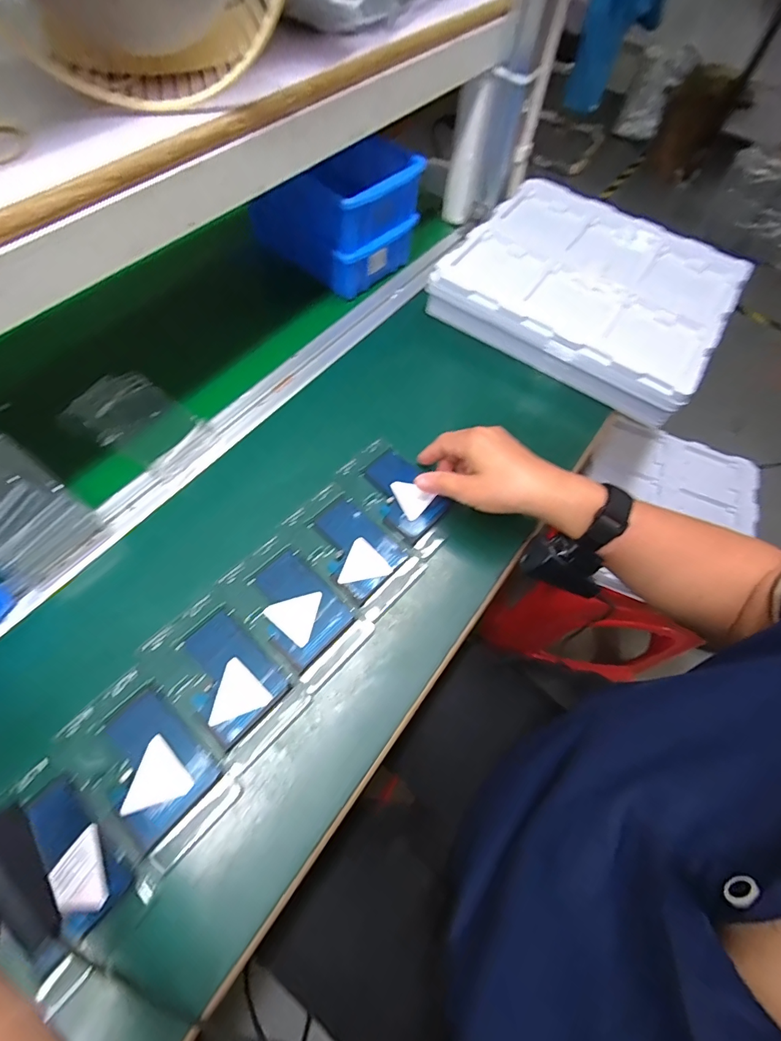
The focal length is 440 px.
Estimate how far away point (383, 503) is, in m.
0.426
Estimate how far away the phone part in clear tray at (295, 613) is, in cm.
37.2
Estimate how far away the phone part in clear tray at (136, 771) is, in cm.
31.9
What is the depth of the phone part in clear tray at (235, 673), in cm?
34.2
